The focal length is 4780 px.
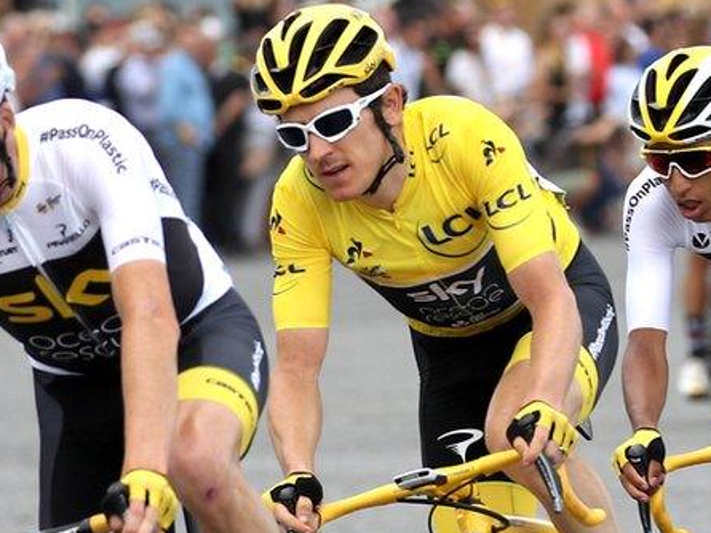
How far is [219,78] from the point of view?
43660 mm

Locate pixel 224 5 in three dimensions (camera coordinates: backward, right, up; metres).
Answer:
(-53.33, -1.46, 2.92)

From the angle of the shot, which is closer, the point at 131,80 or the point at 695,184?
the point at 695,184

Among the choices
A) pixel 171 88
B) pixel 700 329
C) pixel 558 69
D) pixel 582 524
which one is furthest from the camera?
pixel 558 69

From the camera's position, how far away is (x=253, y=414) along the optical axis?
13552 millimetres

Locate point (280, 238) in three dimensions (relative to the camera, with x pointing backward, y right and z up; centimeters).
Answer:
(-1431, -22, 8)

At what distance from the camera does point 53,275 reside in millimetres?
13927

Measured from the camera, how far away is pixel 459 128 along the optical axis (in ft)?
46.9

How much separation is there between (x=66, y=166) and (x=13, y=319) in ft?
2.80

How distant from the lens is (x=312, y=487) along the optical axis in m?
12.9

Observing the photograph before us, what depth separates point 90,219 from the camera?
542 inches

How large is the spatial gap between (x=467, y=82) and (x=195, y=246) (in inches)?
1251

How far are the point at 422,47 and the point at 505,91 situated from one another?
2142mm

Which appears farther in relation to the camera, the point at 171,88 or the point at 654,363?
the point at 171,88

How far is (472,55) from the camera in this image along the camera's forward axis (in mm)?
46622

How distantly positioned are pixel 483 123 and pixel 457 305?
0.77m

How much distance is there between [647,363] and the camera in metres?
14.6

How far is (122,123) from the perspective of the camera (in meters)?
13.6

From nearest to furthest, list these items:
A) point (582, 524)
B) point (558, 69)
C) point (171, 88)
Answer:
point (582, 524) < point (171, 88) < point (558, 69)

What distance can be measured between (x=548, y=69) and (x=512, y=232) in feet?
113

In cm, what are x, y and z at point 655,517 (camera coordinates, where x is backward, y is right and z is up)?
(-1347, 85, -71)

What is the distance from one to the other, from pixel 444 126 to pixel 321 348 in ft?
2.73

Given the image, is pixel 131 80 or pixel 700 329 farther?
pixel 131 80
